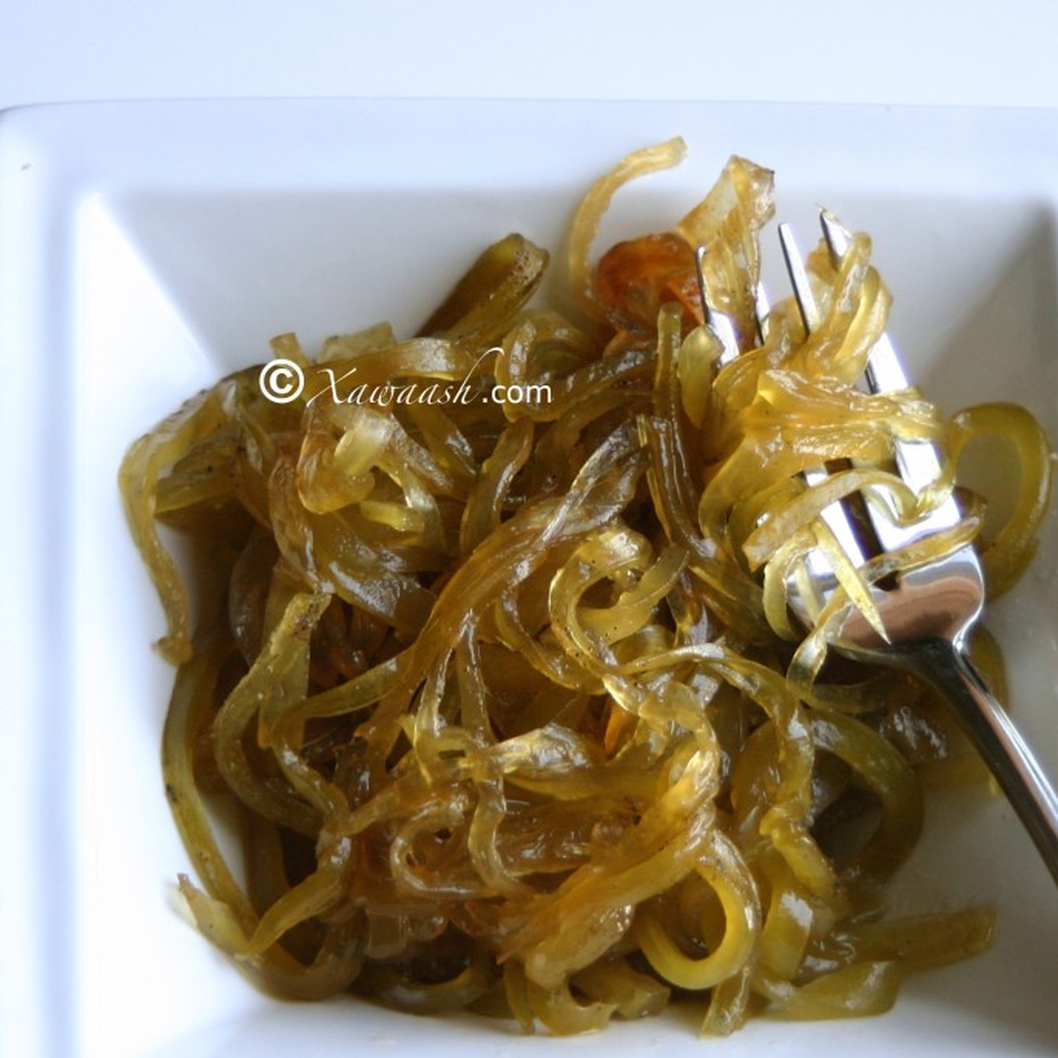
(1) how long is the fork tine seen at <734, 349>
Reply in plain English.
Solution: Best guess, 45 millimetres.
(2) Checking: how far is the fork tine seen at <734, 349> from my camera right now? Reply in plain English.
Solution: 251 millimetres from the camera.
